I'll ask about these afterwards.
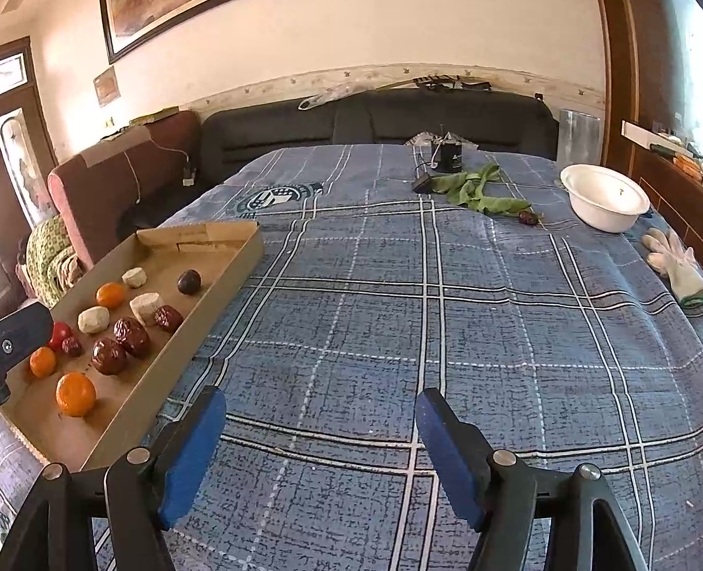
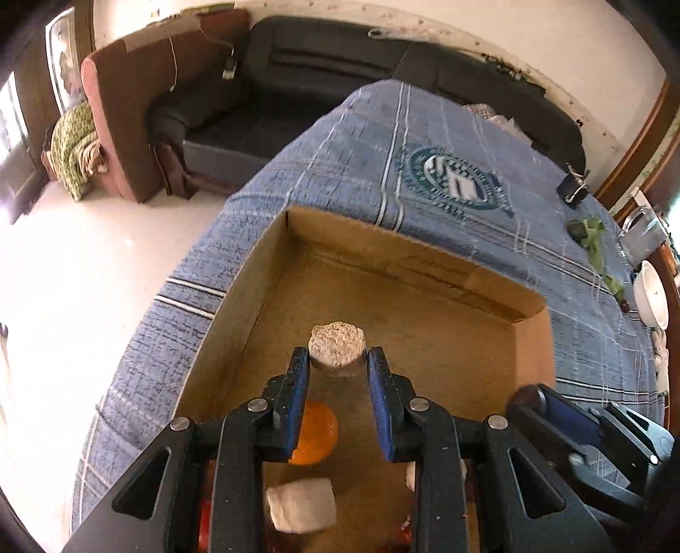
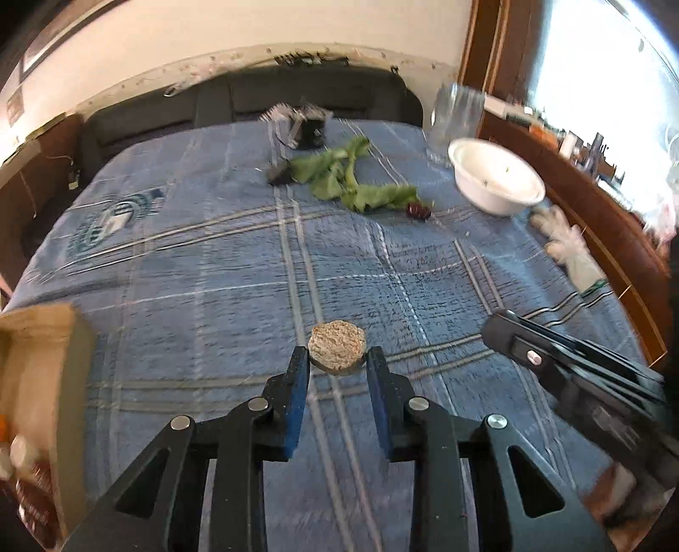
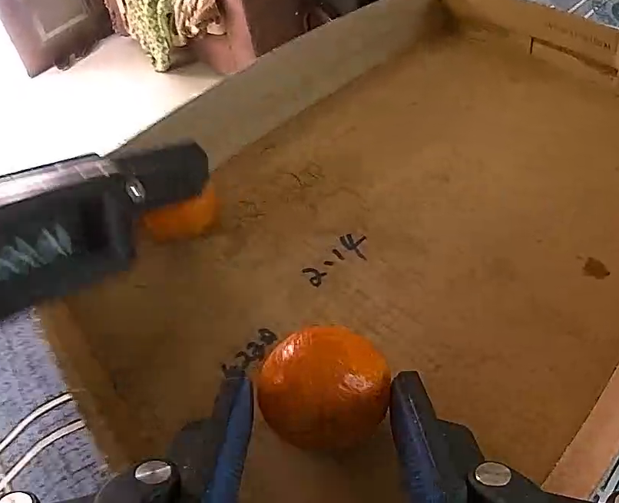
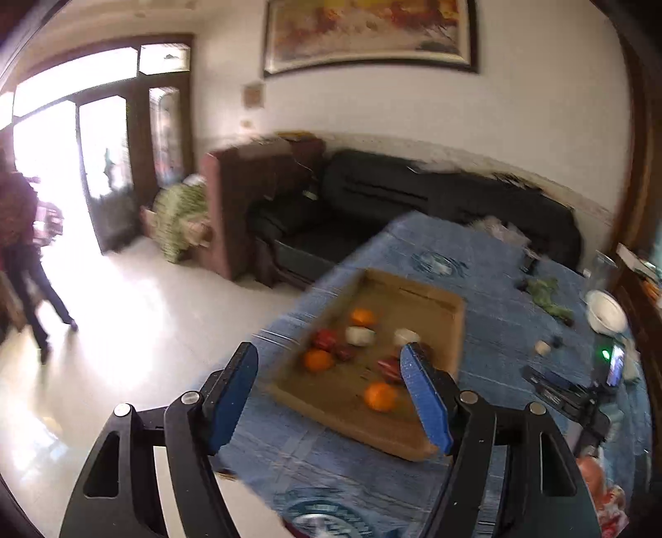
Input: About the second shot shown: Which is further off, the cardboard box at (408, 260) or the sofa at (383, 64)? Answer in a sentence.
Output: The sofa is further.
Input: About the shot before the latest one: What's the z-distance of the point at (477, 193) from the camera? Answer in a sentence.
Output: That's 189 mm.
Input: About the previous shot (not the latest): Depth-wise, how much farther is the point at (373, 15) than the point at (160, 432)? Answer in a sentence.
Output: The point at (373, 15) is farther by 113 mm.
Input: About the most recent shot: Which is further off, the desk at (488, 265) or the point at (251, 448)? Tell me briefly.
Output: The desk at (488, 265), I'd say.
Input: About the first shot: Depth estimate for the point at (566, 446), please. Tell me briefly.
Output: Somewhere near 150 mm.
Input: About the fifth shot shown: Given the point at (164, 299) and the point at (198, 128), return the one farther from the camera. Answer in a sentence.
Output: The point at (198, 128) is farther.
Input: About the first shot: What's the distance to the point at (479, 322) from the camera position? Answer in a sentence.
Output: The point at (479, 322) sits about 245 mm away.
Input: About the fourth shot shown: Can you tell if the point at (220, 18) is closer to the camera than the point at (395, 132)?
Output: No
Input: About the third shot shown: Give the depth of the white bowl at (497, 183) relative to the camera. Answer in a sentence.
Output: I'd estimate 328 mm.
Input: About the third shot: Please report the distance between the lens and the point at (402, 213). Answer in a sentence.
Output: It's 268 mm away.
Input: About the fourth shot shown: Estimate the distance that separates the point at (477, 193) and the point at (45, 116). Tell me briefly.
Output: ~2532 mm
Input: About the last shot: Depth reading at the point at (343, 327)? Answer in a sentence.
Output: The point at (343, 327) sits about 404 mm away.
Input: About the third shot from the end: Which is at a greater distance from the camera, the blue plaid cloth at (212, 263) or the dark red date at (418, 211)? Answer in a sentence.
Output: I think the dark red date.
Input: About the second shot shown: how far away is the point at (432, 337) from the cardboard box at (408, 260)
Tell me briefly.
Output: Looks like 53 mm.
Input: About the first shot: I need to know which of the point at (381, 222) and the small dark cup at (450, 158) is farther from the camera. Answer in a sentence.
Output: My answer is the small dark cup at (450, 158).
